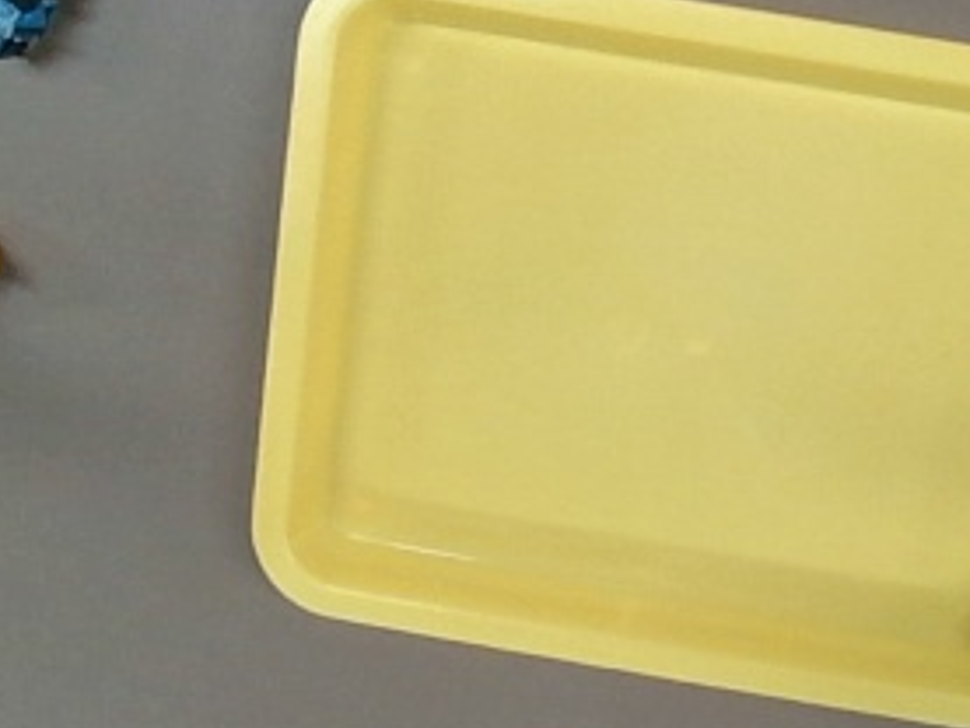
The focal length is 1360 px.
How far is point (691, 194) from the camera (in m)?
0.537
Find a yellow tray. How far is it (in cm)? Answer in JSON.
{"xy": [723, 344], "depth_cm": 55.0}
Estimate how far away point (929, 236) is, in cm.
53.4
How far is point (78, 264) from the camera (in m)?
0.564
